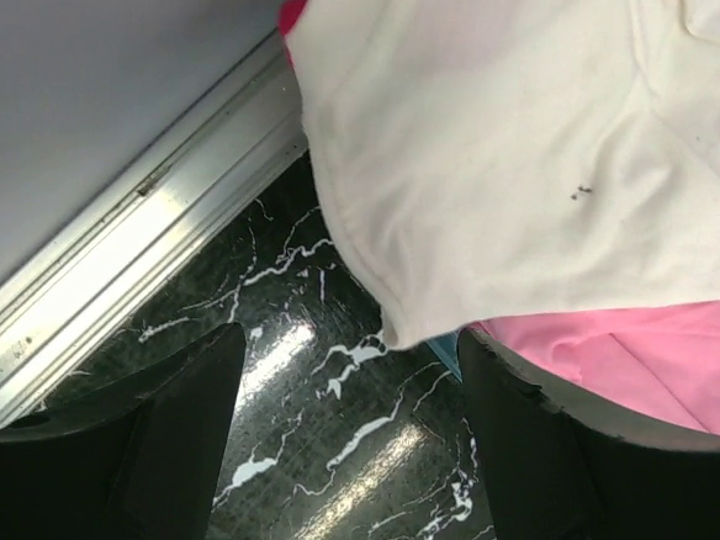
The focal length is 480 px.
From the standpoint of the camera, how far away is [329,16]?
0.144 meters

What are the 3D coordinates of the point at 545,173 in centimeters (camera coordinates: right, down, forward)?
(7.7, -4.0, 19.9)

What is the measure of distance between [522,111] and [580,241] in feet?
0.214

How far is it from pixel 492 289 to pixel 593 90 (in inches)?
3.47

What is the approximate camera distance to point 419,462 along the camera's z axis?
308mm

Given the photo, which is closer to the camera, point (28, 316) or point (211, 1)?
point (211, 1)

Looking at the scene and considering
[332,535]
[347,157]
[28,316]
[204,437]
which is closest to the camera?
[204,437]

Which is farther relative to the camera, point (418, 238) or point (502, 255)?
point (502, 255)

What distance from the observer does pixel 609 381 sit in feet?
0.741

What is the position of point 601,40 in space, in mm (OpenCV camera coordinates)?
(89, -85, 177)

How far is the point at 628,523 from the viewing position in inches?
2.36

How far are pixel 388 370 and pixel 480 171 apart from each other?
14.5cm

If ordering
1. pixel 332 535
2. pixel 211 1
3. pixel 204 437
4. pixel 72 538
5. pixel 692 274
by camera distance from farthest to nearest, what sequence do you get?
pixel 332 535
pixel 692 274
pixel 211 1
pixel 204 437
pixel 72 538

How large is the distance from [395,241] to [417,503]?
215 millimetres

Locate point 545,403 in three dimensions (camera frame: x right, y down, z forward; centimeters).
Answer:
(3.4, 2.4, 8.6)

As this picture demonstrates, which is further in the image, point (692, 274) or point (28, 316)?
point (28, 316)

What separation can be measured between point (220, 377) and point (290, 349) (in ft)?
0.484

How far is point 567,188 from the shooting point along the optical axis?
0.205 metres

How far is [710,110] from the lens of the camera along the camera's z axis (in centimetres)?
20.4

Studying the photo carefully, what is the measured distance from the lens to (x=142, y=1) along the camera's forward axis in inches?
6.56

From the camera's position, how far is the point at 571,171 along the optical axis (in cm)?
20.3

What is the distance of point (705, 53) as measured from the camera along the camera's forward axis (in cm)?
19.9

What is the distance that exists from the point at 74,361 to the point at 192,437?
178mm
